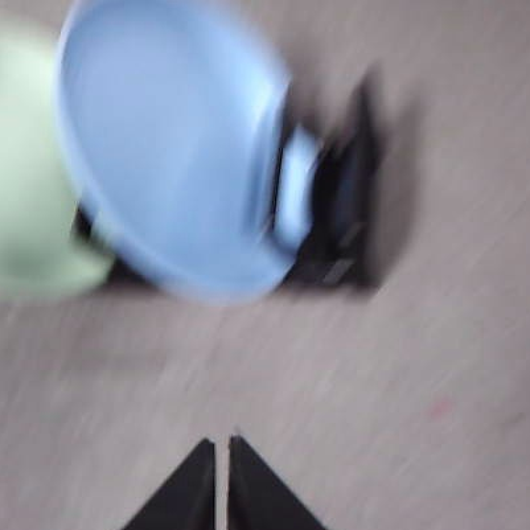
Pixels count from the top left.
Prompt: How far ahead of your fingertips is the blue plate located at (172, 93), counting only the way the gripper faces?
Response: approximately 30.6 centimetres

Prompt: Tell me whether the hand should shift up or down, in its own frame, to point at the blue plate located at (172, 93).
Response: up

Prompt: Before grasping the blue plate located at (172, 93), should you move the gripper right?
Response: no

